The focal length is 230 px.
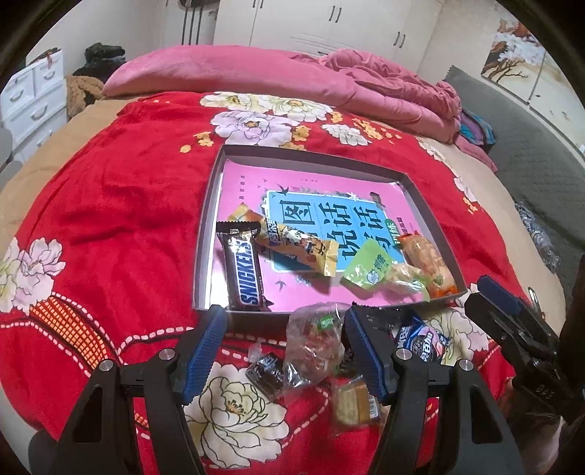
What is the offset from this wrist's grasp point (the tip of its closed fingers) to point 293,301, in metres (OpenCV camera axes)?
(0.005, 0.011, 0.070)

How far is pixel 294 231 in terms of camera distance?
203 millimetres

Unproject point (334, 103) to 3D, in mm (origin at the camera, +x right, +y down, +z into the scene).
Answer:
(136, -431, 551)

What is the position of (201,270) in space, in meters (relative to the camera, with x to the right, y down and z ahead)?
(-0.072, 0.017, 0.178)

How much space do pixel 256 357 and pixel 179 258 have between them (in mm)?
115

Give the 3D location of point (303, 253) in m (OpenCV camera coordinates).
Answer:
(0.014, 0.003, 0.203)

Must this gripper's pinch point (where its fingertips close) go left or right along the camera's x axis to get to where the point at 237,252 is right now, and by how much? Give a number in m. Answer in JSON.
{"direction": "left", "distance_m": 0.042}

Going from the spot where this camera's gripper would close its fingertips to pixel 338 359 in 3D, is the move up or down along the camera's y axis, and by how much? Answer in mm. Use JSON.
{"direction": "down", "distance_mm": 39}

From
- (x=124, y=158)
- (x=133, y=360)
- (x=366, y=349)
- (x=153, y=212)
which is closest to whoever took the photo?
(x=366, y=349)

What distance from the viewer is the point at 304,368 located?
0.454 ft

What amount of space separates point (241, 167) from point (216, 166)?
4.2cm

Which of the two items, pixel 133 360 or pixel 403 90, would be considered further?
pixel 403 90

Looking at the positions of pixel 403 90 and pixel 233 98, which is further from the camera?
pixel 403 90

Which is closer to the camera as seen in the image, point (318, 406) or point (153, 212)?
point (318, 406)

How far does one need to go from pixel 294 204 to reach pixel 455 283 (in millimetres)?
236

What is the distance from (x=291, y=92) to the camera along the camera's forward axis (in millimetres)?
500

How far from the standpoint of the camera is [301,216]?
0.263 metres

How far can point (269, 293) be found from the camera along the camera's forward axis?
199 millimetres

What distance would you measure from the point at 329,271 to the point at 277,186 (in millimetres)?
140

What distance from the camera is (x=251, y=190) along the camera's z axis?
26.9 cm

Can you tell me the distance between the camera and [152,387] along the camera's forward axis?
54mm

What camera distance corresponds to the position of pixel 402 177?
0.339m

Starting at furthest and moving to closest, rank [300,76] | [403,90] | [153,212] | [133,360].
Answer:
[403,90]
[300,76]
[153,212]
[133,360]

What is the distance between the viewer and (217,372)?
0.150m

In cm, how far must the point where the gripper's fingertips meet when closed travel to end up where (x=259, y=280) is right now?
5.7

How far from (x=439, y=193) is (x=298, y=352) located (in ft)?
1.361

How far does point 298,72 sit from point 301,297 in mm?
646
